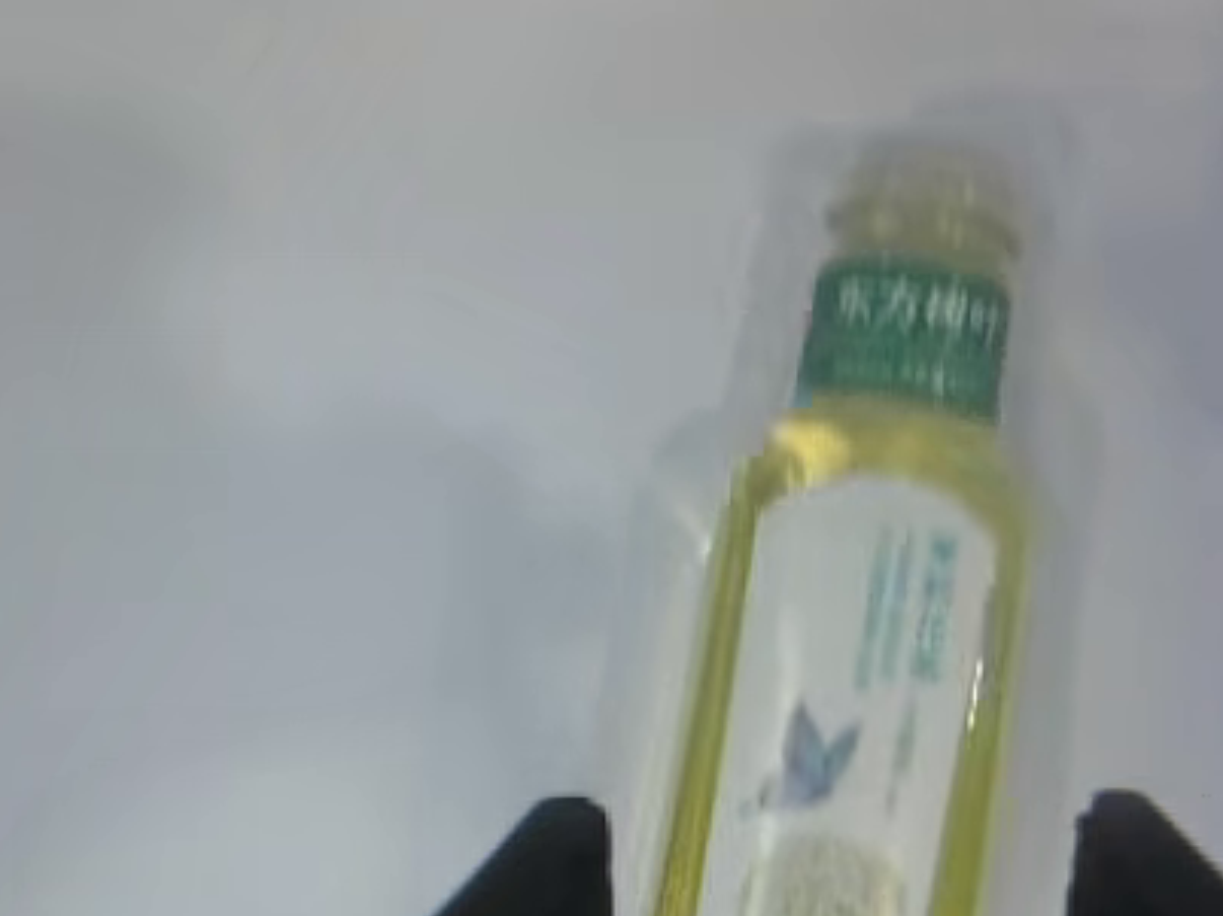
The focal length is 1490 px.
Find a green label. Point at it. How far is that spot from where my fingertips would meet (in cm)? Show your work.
Where the fingertips would meet: pixel (842, 899), depth ≈ 12.0 cm
Green label: pixel (917, 333), depth ≈ 28.4 cm
Forward = object depth − fingertip depth = 28.4 − 12.0 = 16.4 cm
Right of the fingertips ≈ 1.7 cm
Down from the fingertips ≈ -6.4 cm
Straight-line distance = √(forward² + right² + down²) = √(16.4² + 1.7² + (-6.4)²) = 17.7 cm
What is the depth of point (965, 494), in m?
0.271
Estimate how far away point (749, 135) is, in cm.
34.1
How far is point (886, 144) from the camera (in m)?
0.341
